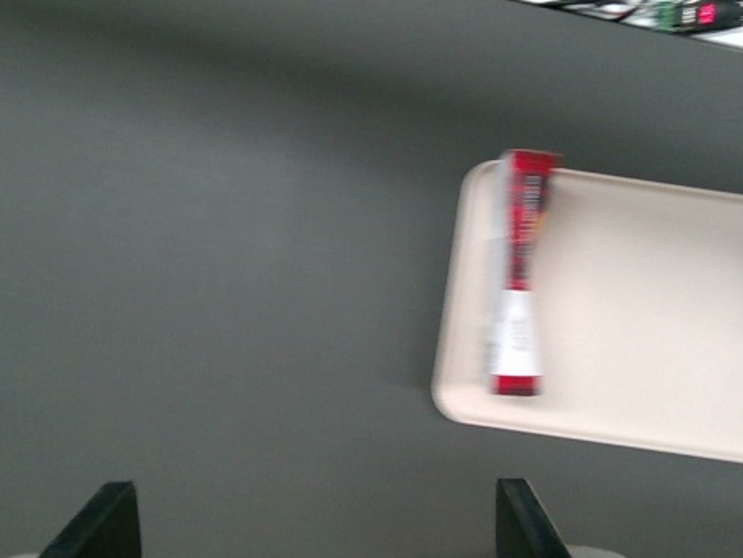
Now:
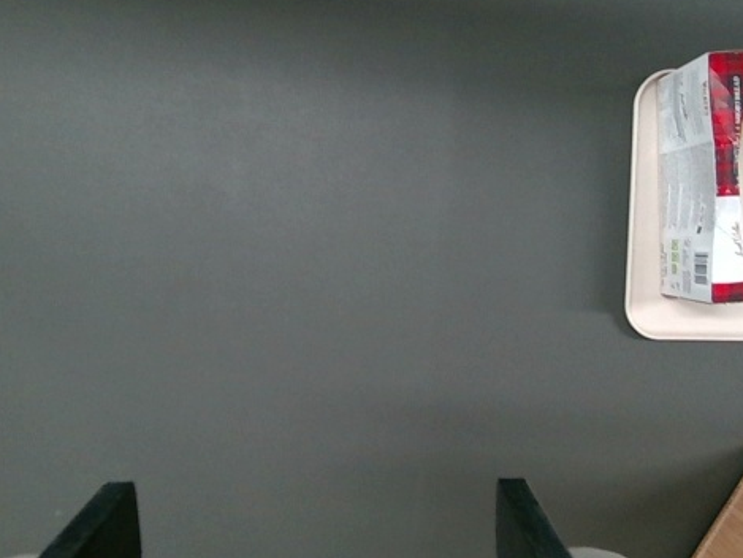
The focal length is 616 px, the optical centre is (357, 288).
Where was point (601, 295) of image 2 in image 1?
[414, 372]
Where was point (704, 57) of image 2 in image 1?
[508, 153]
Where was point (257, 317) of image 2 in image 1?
[70, 348]
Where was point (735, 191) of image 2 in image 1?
[521, 286]
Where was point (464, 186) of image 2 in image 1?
[292, 245]
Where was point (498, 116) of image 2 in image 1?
[332, 182]
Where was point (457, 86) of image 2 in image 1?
[296, 148]
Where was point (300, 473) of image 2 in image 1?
hidden
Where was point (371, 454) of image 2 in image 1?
[166, 501]
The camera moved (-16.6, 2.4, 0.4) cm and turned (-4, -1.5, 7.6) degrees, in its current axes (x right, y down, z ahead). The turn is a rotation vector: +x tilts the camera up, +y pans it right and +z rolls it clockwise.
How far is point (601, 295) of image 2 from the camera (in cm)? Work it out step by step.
In image 1: (414, 372)
Lens distortion: small
With the camera's turn undone = (414, 372) rotated by (4, 1.5, -7.6) degrees = (438, 320)
Disparity in x = 438 − 601 = -163 px
Pixels from centre = 438 − 357 = 81 px
Depth = (focal length × move right − pixels from centre × move ahead) ÷ disparity = (616 × (-16.6) − 81 × 0.4) ÷ (-163) = (-10225.6 − 32.4) ÷ (-163) = -10258 ÷ (-163) = 62.9 cm
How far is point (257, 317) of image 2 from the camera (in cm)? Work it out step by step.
In image 1: (70, 348)
Lens distortion: small
With the camera's turn undone = (70, 348) rotated by (4, 1.5, -7.6) degrees = (99, 340)
Disparity in x = 99 − 257 = -158 px
Pixels from centre = 99 − 357 = -258 px
Depth = (focal length × move right − pixels from centre × move ahead) ÷ disparity = (616 × (-16.6) − (-258) × 0.4) ÷ (-158) = (-10225.6 − (-103.2)) ÷ (-158) = -10122.4 ÷ (-158) = 64.1 cm
